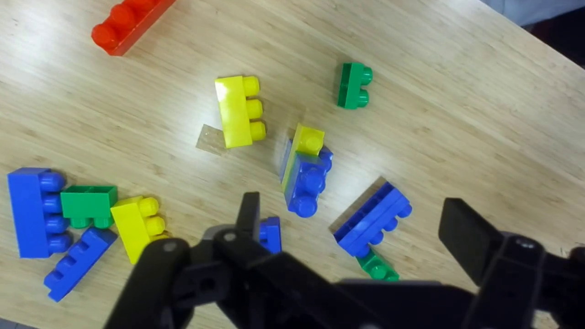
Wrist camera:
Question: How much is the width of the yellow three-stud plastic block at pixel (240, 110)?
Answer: 57 mm.

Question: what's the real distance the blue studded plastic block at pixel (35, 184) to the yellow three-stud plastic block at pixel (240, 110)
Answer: 296 mm.

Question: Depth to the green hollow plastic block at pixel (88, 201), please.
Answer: 467 mm.

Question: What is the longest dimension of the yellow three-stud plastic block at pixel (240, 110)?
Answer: 94 mm.

